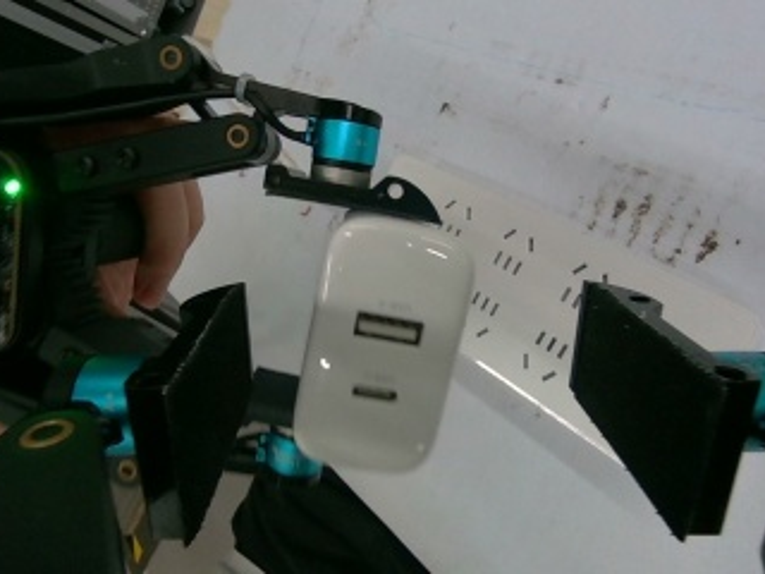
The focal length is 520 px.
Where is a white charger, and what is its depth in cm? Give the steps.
Location: (398, 269)
Edge pixels: (358, 464), (409, 223)
Size in pixels = √((409 - 358)² + (464 - 223)²) = 246 px
Physical size ≈ 3.7 cm
Depth = focal length × physical size / size in pixels = 520 × 3.7 / 246 = 7.8 cm
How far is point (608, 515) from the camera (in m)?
0.260
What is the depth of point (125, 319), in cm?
13.1
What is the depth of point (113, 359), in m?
0.104
